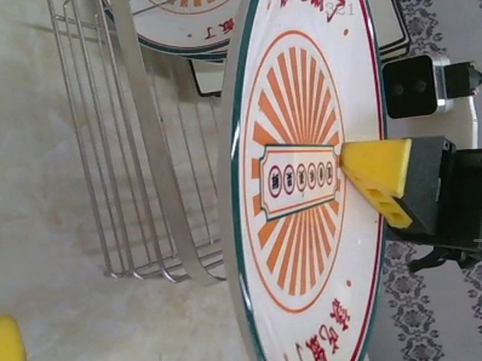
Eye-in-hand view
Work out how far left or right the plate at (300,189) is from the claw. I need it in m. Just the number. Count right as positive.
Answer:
0.018
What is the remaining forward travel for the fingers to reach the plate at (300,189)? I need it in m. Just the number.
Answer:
0.119
